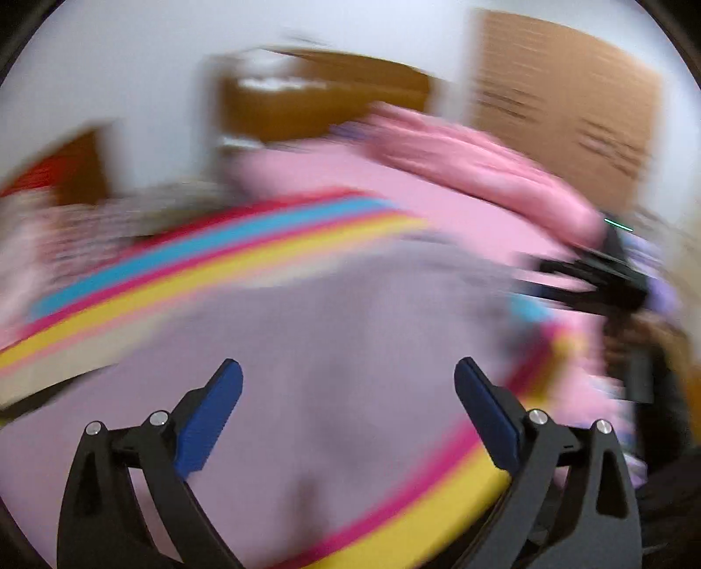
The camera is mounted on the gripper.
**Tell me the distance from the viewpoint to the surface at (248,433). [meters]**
The surface at (248,433) sits about 0.191 m away.

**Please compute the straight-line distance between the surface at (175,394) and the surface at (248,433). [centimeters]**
Close to 8.4 cm.

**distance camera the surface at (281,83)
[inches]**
44.6 in from the camera.

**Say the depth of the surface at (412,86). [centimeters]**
Roughly 162.5 cm from the viewpoint.

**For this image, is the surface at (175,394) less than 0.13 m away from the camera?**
No.

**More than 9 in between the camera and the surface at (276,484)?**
No.

